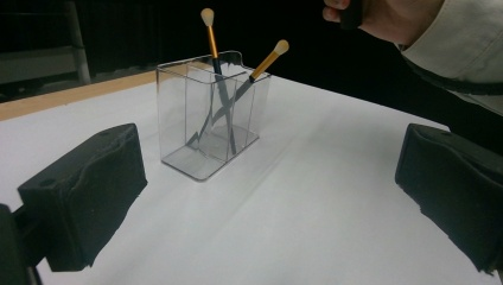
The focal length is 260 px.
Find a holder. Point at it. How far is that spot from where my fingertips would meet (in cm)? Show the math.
Where the fingertips would meet: at (262, 131), depth ≈ 10.8 cm
Holder: at (210, 115), depth ≈ 22.5 cm
Ahead = object depth - fingertip depth = 22.5 - 10.8 = 11.7 cm
Right of the fingertips ≈ -4.0 cm
Down from the fingertips ≈ -1.9 cm
Total distance = sqrt(ahead^2 + right^2 + down^2) = sqrt(11.7^2 + (-4.0)^2 + (-1.9)^2) = 12.5 cm
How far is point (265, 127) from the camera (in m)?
0.376
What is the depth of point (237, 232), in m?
0.209
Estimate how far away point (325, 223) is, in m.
0.230
